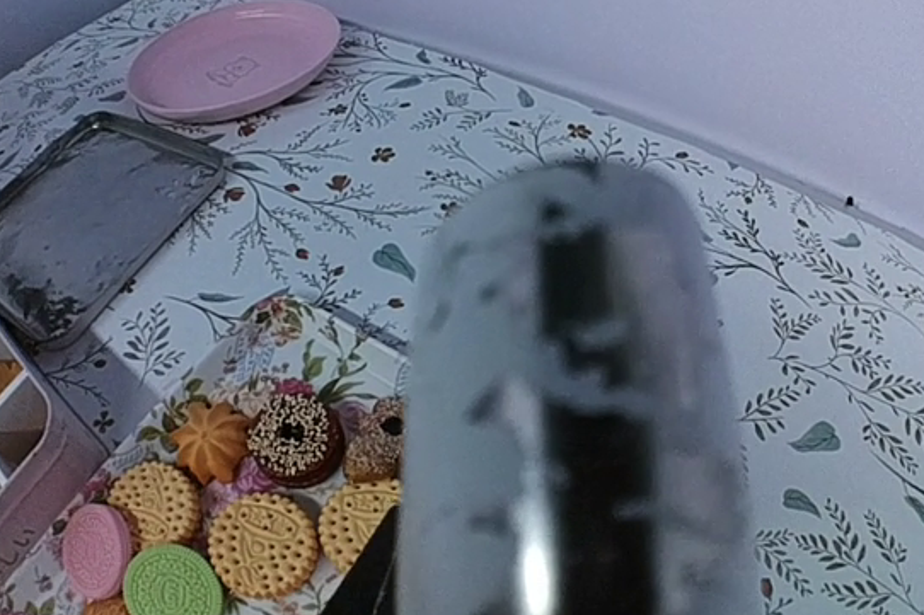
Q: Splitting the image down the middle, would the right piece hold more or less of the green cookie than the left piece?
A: less
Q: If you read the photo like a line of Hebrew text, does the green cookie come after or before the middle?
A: after
